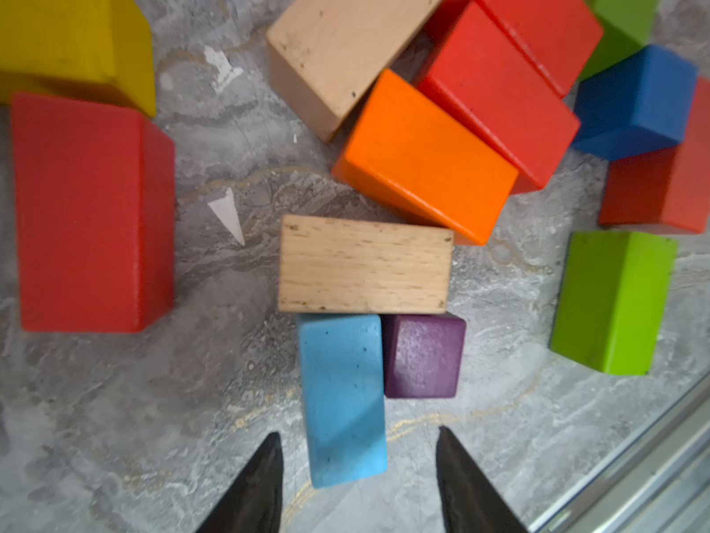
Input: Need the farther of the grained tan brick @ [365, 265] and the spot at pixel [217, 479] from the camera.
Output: The spot at pixel [217, 479]
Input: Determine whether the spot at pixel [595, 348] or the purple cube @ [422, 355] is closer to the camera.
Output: The purple cube @ [422, 355]
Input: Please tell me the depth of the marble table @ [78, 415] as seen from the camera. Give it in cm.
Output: About 10.8 centimetres
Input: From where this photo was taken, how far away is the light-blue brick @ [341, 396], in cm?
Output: About 10.0 centimetres
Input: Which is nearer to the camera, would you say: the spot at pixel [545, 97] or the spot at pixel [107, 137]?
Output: The spot at pixel [107, 137]
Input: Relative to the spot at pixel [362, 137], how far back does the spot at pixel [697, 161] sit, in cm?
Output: About 3.6 centimetres
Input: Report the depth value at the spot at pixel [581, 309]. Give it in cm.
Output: About 13.8 centimetres
